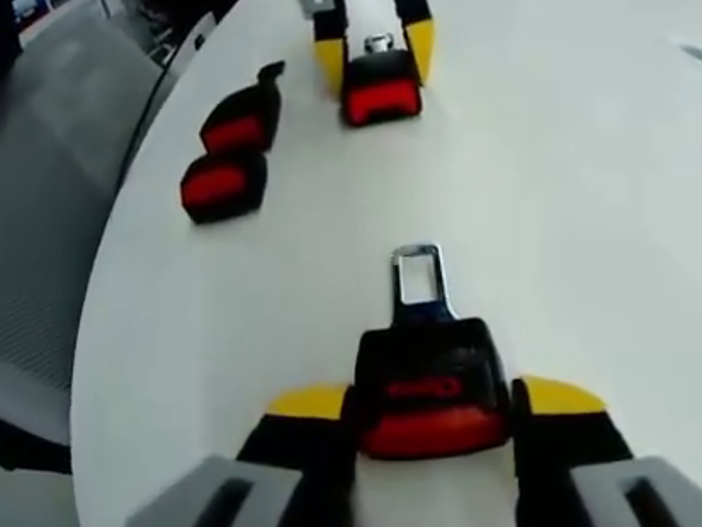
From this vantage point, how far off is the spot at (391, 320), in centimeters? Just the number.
14.8
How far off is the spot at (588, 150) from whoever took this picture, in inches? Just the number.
6.7
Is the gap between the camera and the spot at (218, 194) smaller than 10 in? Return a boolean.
True
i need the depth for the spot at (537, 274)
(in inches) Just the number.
5.6
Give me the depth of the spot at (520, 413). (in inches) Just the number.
3.3
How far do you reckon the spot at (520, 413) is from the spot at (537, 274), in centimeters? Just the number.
7.7
